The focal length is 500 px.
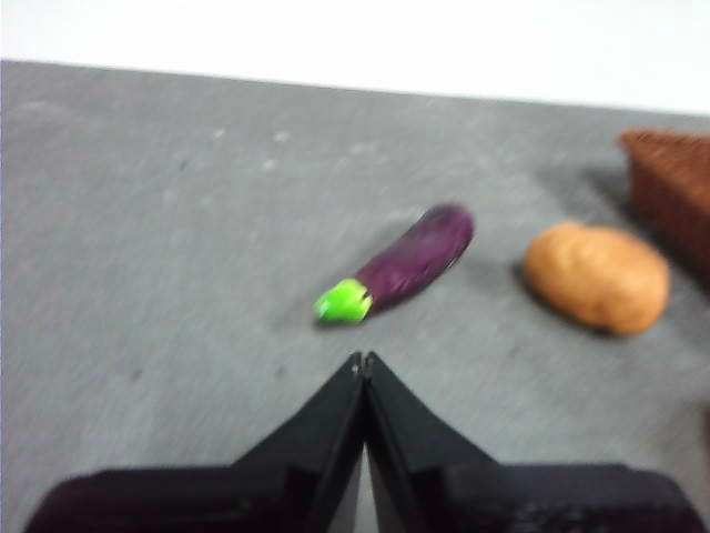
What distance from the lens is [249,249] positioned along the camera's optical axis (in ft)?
1.18

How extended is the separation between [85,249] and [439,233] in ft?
0.78

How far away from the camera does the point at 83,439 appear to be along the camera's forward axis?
225 mm

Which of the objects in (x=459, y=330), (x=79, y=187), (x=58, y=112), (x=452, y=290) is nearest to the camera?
(x=459, y=330)

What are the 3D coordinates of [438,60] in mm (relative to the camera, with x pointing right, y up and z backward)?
(106, 290, -710)

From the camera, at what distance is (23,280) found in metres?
0.30

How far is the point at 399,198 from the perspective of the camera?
459mm

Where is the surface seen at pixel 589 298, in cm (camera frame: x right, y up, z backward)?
(14.4, -2.0, -32.1)

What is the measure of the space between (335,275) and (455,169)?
0.24 meters

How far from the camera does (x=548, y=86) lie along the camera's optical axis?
30.28 inches

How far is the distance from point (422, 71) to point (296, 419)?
27.42 inches

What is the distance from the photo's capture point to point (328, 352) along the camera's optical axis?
28.9cm

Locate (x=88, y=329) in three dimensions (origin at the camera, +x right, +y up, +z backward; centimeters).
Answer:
(-15.1, -3.4, -27.8)

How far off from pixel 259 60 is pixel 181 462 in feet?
1.85

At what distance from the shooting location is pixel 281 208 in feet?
1.36

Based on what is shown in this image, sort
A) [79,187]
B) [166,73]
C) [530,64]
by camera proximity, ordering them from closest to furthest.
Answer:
1. [79,187]
2. [166,73]
3. [530,64]

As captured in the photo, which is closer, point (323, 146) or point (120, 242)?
point (120, 242)

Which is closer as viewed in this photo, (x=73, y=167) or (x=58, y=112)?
(x=73, y=167)

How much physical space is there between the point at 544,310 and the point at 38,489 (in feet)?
0.99

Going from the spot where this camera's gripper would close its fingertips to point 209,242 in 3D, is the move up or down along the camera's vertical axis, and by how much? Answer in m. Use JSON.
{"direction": "up", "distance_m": 0.044}

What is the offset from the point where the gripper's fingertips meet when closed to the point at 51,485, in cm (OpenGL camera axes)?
(-12.7, -6.2, -7.3)

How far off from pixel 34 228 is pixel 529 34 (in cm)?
66.3

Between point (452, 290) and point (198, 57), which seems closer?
point (452, 290)

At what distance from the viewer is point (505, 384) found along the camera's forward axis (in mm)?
289

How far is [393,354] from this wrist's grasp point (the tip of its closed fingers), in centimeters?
16.6

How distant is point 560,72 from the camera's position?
76.1cm

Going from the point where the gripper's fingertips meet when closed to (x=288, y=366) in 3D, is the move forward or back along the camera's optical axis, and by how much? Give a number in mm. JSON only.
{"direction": "forward", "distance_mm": 143}
